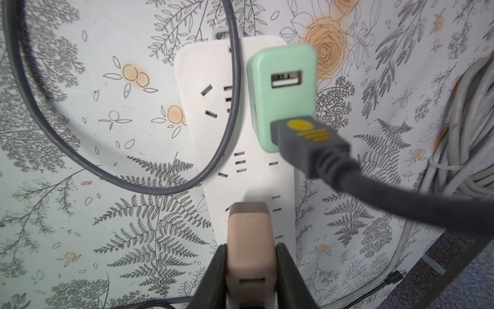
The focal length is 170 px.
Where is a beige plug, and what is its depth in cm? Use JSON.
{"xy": [251, 249], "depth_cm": 7.9}
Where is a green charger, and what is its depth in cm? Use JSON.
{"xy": [282, 69], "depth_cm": 6.8}
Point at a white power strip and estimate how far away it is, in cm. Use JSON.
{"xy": [251, 176], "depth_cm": 13.6}
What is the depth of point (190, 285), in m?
0.202
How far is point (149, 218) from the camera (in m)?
0.163
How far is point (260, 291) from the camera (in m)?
0.073
